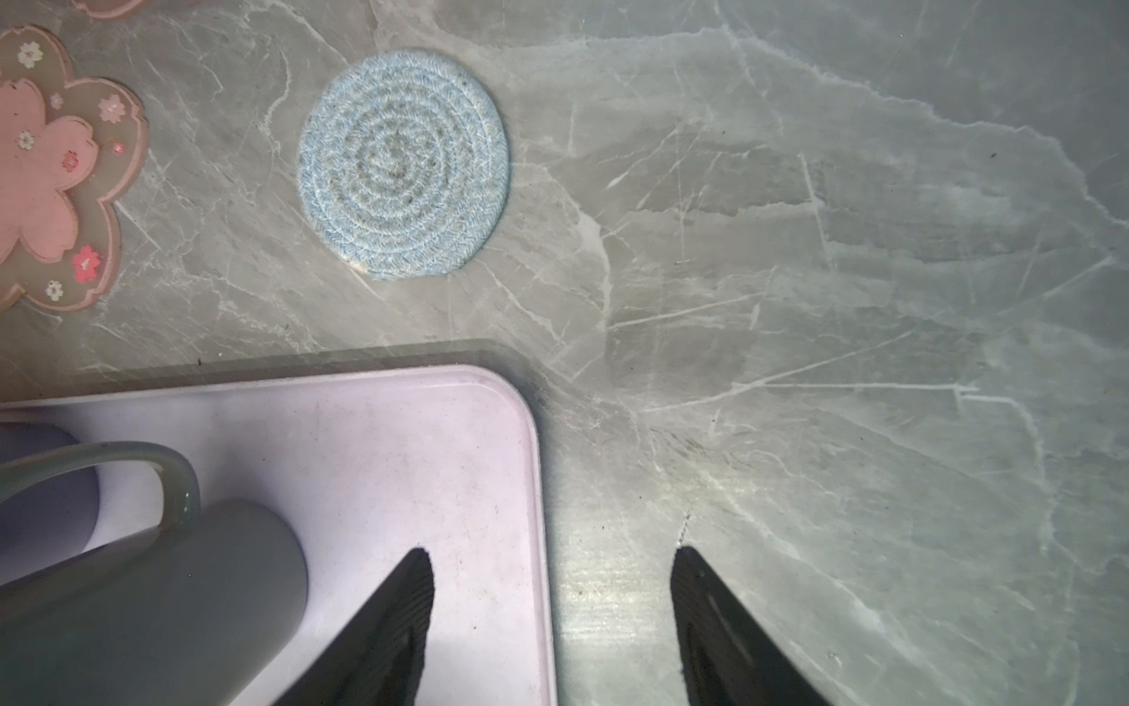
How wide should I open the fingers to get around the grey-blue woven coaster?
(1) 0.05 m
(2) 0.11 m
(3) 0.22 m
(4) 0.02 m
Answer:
(2)
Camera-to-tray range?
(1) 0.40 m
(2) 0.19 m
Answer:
(2)
